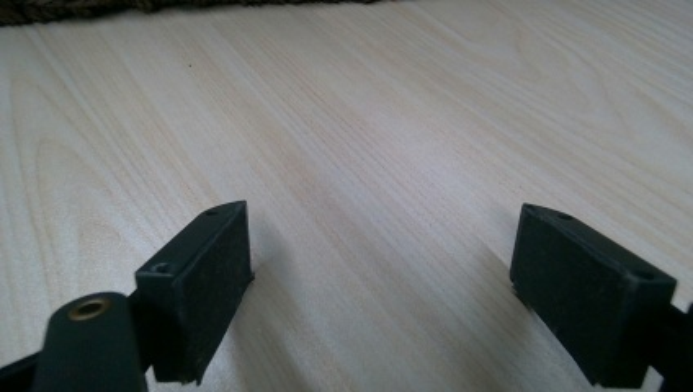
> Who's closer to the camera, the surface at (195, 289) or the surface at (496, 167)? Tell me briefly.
The surface at (195, 289) sits closer.
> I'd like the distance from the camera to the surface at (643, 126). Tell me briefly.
It's 130 mm away.
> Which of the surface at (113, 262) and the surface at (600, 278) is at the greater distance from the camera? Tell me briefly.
The surface at (113, 262) is further away.
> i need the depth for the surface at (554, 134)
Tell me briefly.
Close to 129 mm.
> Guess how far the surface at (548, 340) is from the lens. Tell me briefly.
It's about 94 mm away.
